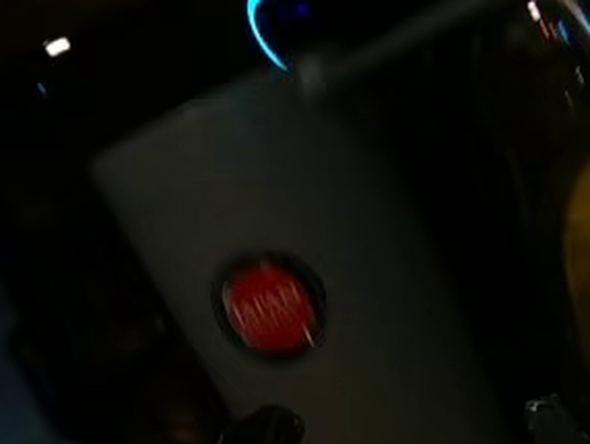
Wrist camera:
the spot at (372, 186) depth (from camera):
34.0 centimetres.
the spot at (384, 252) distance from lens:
34.0 centimetres.
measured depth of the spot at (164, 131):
32.5 centimetres.
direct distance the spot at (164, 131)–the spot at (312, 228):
6.7 centimetres.
